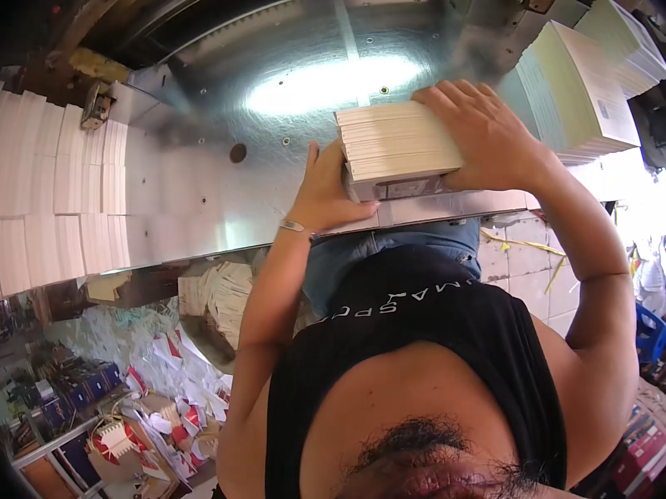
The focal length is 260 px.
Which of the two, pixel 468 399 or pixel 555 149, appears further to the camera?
pixel 555 149

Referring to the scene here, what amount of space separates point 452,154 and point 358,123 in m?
0.108

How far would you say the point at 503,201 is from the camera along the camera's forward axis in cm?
37.3

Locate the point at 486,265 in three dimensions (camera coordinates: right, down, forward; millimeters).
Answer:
(729, 77, 1075)

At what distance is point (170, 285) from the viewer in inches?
32.86

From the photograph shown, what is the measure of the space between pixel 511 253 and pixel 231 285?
1.220m

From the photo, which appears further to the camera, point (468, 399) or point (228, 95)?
point (228, 95)

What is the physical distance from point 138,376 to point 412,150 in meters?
2.241

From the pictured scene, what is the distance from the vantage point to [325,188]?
1.213ft

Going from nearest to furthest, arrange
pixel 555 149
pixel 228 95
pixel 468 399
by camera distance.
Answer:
pixel 468 399 < pixel 555 149 < pixel 228 95

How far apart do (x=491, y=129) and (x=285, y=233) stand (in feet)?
1.011

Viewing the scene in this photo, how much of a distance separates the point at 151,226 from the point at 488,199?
2.441 ft

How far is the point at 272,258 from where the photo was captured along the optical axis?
380 millimetres

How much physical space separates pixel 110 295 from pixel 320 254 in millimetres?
769

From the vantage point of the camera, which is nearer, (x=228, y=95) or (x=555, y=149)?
(x=555, y=149)

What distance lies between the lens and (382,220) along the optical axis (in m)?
0.414

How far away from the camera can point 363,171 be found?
265 millimetres

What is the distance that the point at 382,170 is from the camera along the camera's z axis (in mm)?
261

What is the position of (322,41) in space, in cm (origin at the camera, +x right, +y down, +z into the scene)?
(-2.5, -41.3, 38.8)

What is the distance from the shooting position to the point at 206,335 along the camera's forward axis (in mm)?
794

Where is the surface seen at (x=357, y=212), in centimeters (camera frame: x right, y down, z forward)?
(3.5, -5.4, 37.4)

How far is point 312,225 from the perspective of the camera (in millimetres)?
374

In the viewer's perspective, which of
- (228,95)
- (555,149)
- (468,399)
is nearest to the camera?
(468,399)
